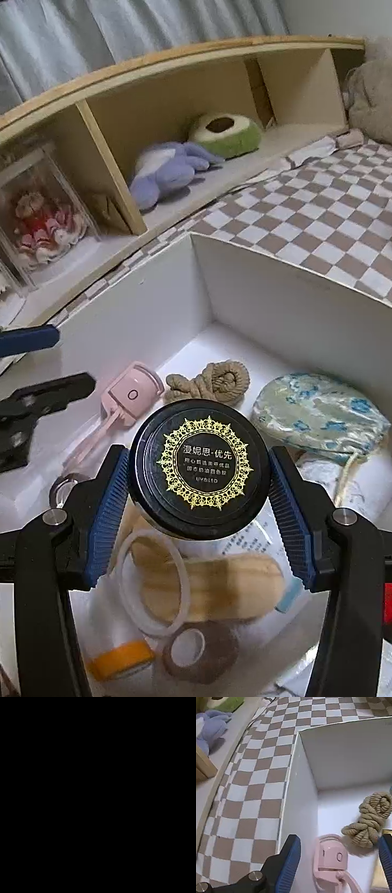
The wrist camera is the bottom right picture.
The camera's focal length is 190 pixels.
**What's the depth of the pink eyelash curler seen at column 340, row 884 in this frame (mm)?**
182 mm

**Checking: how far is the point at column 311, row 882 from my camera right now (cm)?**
19.0 cm

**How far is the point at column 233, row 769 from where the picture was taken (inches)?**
16.6 in

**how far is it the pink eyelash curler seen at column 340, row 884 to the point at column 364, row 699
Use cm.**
49.0 cm

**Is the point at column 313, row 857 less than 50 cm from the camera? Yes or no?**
Yes

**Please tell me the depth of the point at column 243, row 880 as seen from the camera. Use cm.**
7.8 cm

